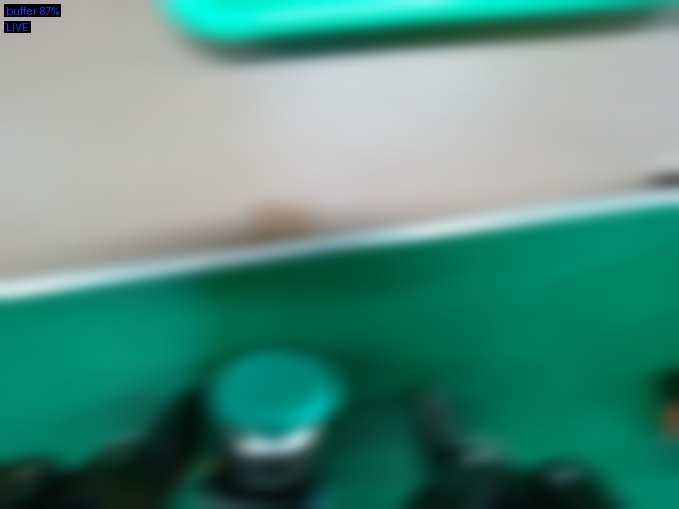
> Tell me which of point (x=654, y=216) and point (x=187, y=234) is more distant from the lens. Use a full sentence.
Measured from the camera, the farther of point (x=654, y=216) and point (x=187, y=234) is point (x=187, y=234).
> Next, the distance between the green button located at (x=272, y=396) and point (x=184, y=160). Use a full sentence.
distance from the green button located at (x=272, y=396) to point (x=184, y=160) is roughly 12.8 cm
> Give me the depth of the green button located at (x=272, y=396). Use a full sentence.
Seen from the camera, the green button located at (x=272, y=396) lies at a depth of 12.4 cm.
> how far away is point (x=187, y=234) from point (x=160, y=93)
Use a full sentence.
The 3D distance between point (x=160, y=93) and point (x=187, y=234) comes to 6.7 cm.
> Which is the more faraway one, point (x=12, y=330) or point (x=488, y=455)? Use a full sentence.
For point (x=12, y=330) versus point (x=488, y=455), the deeper object is point (x=12, y=330).
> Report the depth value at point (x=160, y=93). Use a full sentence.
Point (x=160, y=93) appears at a camera distance of 19.1 cm.
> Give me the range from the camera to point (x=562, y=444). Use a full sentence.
Point (x=562, y=444) appears at a camera distance of 15.1 cm.
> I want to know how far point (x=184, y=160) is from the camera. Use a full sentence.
The z-distance from the camera to point (x=184, y=160) is 19.8 cm.
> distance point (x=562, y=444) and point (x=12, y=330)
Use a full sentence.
A straight line from point (x=562, y=444) to point (x=12, y=330) would be 20.0 cm long.
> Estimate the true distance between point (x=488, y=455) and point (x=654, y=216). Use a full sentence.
The vector from point (x=488, y=455) to point (x=654, y=216) has a length of 9.7 cm.
